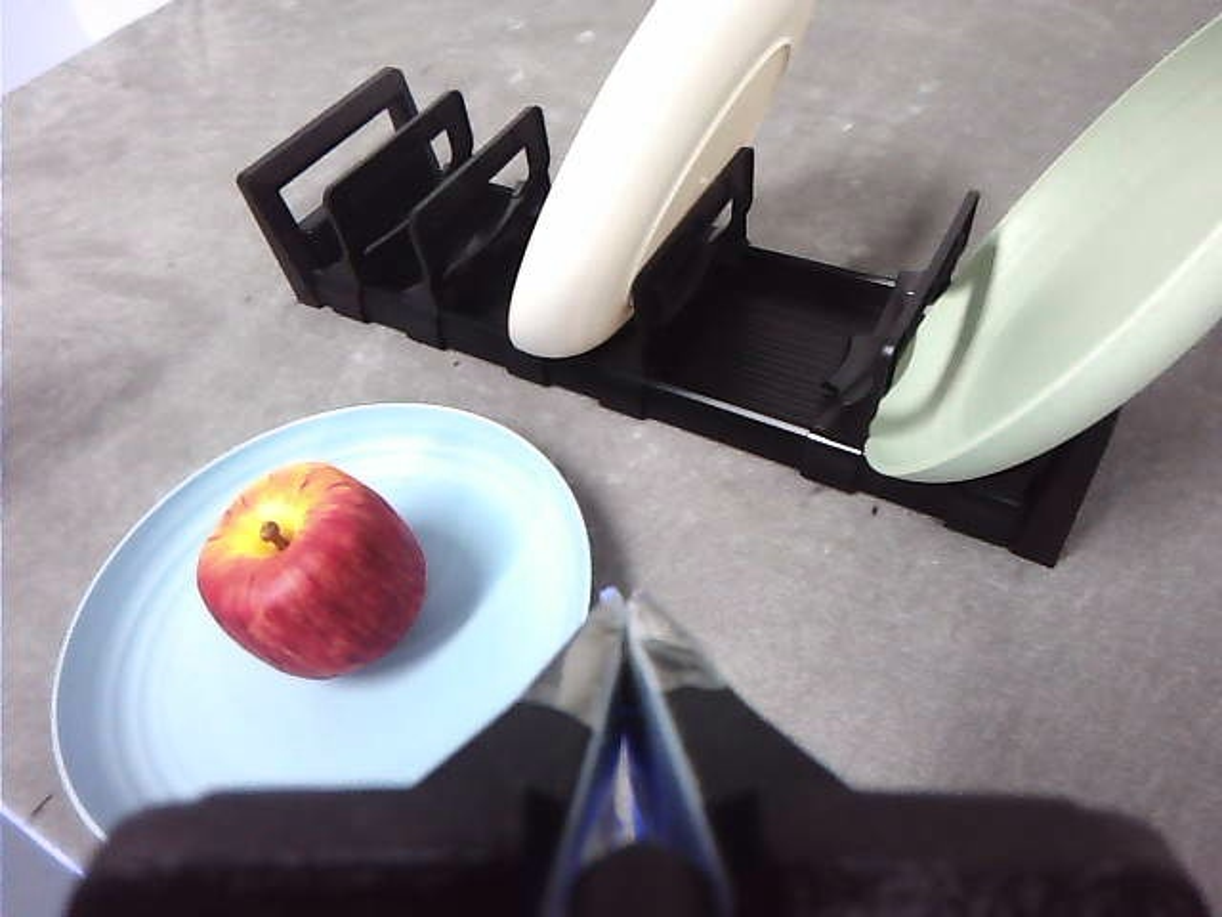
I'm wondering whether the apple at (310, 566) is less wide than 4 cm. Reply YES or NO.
NO

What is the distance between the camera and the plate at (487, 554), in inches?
14.0 in

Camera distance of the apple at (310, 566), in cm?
27.9 cm

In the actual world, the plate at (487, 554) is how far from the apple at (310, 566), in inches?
3.5 in

